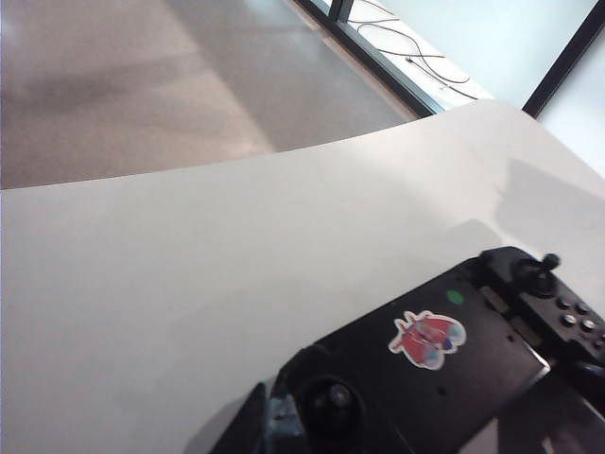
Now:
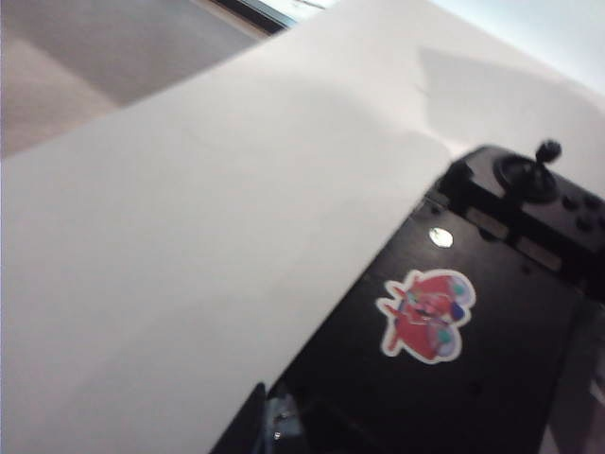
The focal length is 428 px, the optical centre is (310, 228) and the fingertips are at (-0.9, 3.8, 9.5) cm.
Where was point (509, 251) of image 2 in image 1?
[503, 321]
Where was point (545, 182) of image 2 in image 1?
[548, 283]
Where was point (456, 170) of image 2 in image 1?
[483, 257]
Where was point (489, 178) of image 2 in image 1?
[504, 268]
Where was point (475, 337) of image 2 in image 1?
[454, 363]
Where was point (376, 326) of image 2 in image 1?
[389, 333]
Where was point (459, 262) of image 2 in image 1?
[462, 316]
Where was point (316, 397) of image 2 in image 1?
[341, 349]
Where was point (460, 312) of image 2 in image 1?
[449, 346]
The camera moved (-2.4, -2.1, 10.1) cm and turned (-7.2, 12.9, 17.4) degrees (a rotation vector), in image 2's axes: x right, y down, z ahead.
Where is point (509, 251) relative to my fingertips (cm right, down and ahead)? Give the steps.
Same point in image 1: (503, 321)
Lens distortion: small
Without the rotation = (503, 321) rotated by (7.2, -12.9, -17.4) degrees = (405, 219)
Disparity in x = 405 - 509 = -104 px
Pixels from centre = 405 - 310 = 95 px
Depth = (focal length × move right - pixels from centre × move ahead) / disparity = (428 × (-2.4) - 95 × 10.1) / (-104) = (-1027.2 - 959.5) / (-104) = -1986.7 / (-104) = 19.1 cm
Right of the camera = (x - centre x) × depth / focal length = (509 - 310) × 19.1 / 428 = 8.9 cm
Down from the camera = (y - centre y) × depth / focal length = (251 - 228) × 19.1 / 428 = 1.0 cm
From the fingertips = (right, down, depth) - fingertips = (8.9, 1.0, 19.1) - (-0.9, 3.8, 9.5) = (9.8, -2.8, 9.6) cm
Between the fingers? no
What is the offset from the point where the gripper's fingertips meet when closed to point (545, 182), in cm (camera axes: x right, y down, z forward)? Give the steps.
Same point in image 1: (548, 283)
Lens distortion: small
Without the rotation = (548, 283) rotated by (7.2, -12.9, -17.4) degrees = (433, 174)
Disparity in x = 433 - 545 = -112 px
Pixels from centre = 433 - 310 = 123 px
Depth = (focal length × move right - pixels from centre × move ahead) / disparity = (428 × (-2.4) - 123 × 10.1) / (-112) = (-1027.2 - 1242.3) / (-112) = -2269.5 / (-112) = 20.3 cm
Right of the camera = (x - centre x) × depth / focal length = (545 - 310) × 20.3 / 428 = 11.1 cm
Down from the camera = (y - centre y) × depth / focal length = (182 - 228) × 20.3 / 428 = -2.2 cm
From the fingertips = (right, down, depth) - fingertips = (11.1, -2.2, 20.3) - (-0.9, 3.8, 9.5) = (12.0, -6.0, 10.8) cm
Between the fingers? no
